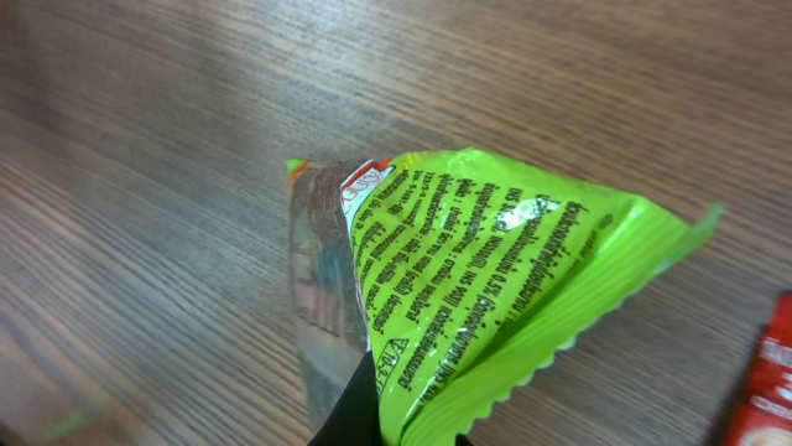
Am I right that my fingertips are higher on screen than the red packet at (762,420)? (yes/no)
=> Yes.
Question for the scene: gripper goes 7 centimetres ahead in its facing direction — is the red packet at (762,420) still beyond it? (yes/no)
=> No.
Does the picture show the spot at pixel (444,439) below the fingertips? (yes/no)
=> Yes.
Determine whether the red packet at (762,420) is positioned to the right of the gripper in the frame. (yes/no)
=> Yes.
